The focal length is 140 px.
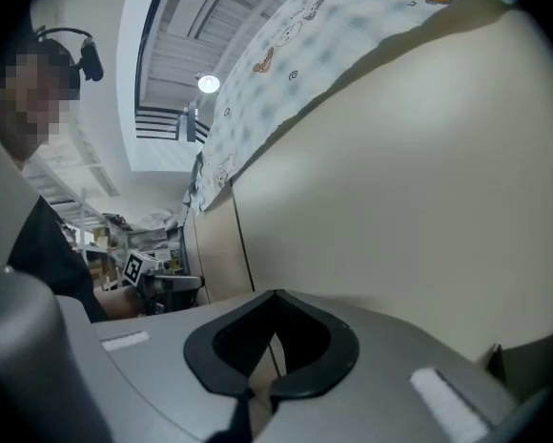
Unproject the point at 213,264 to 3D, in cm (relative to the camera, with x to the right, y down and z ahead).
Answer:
(-33.9, 23.2, 71.8)

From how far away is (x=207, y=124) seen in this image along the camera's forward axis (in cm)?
258.8

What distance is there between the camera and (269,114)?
9.24 inches

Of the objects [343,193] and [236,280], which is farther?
[236,280]

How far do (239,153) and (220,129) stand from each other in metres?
0.19

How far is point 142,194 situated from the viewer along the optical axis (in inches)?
77.30

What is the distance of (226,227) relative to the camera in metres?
0.49

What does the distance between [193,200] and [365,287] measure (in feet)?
3.34

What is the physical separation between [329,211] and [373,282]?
0.352 feet

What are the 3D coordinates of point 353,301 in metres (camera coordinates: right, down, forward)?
(0.107, 0.111, 0.172)

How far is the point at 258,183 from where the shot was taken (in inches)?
11.97

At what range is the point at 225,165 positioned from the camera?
392mm

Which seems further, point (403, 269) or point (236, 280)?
point (236, 280)

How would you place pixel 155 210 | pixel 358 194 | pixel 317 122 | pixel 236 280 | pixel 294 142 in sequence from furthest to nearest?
pixel 155 210, pixel 236 280, pixel 294 142, pixel 317 122, pixel 358 194

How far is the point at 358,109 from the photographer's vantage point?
0.439 ft

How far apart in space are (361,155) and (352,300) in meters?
0.19

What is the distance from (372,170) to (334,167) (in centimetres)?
4.9

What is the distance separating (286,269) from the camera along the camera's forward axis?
10.73 inches

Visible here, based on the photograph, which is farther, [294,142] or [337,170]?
[294,142]

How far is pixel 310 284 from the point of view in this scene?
0.754 feet

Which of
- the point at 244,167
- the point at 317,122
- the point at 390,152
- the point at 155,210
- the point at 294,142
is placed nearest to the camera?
the point at 390,152

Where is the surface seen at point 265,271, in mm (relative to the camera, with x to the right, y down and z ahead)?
(-26, 120, 333)

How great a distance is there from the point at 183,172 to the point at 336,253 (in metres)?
2.50
